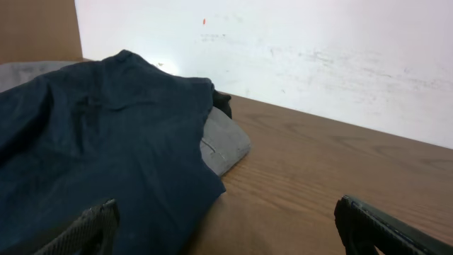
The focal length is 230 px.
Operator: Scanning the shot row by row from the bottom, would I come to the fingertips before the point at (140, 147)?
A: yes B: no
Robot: A: yes
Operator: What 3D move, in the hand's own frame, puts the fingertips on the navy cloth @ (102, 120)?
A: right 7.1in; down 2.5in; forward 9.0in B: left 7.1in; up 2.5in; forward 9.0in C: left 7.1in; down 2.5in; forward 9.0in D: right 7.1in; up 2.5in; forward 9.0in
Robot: C: left 7.1in; down 2.5in; forward 9.0in
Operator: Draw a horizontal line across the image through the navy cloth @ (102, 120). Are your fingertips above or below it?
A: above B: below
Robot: B: below
